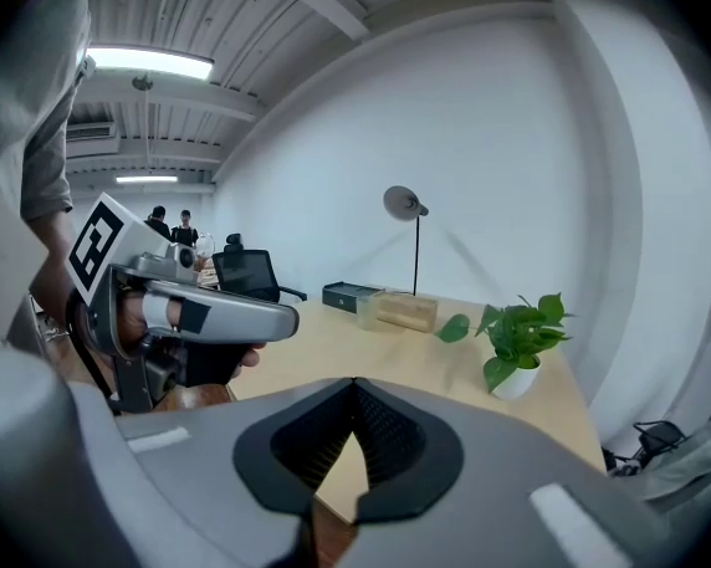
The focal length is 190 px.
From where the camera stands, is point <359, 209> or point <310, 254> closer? Point <359, 209>
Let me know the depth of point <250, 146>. About 83.8 inches
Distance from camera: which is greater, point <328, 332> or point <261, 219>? Point <261, 219>
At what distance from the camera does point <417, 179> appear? About 36.9 inches
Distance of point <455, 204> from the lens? About 33.1 inches
